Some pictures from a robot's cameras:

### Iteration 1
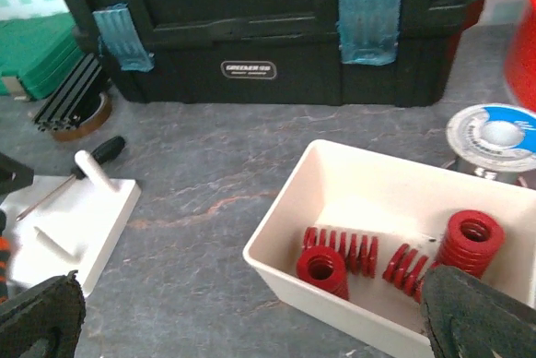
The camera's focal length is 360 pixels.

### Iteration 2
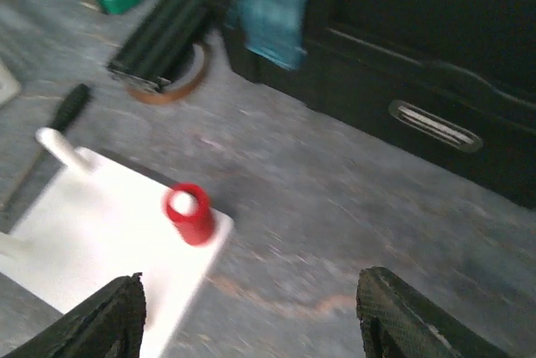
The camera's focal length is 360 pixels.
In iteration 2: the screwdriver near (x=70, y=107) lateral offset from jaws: 6.8 inches to the left
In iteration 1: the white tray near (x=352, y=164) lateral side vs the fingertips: right
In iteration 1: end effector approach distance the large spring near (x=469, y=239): 4.5 inches
